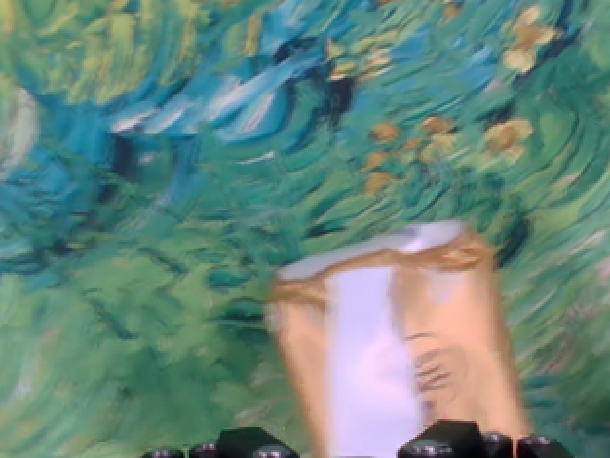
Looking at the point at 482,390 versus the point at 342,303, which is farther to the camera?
the point at 482,390

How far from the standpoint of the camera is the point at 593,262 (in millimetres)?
409

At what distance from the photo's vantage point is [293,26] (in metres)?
0.41

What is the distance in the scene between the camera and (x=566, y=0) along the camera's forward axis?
0.41 m

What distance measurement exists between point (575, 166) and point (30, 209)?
0.26 m

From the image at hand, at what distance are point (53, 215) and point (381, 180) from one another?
0.499 feet

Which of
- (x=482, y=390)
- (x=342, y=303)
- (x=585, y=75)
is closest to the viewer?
(x=342, y=303)

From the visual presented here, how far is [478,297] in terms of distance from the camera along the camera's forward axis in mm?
360

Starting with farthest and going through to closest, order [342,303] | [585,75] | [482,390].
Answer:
[585,75] > [482,390] > [342,303]

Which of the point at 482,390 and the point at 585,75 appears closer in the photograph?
the point at 482,390

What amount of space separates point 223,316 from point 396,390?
106 millimetres

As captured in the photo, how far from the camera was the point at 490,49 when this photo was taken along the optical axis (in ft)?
1.34

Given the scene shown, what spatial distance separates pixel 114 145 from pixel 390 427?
0.18 metres

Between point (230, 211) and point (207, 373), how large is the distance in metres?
0.08

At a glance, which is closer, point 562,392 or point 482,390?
point 482,390

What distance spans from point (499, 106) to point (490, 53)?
0.99 inches

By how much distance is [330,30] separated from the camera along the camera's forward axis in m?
0.41

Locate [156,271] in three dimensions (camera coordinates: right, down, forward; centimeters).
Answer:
(-6.9, 2.0, 41.3)

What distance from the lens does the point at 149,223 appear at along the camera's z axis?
413 mm

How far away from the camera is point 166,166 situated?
412 millimetres

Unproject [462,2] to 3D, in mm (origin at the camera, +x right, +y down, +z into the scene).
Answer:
(74, -106, 408)

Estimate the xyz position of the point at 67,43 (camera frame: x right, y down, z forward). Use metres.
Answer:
(-0.109, -0.085, 0.412)

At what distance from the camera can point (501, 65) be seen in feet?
1.34
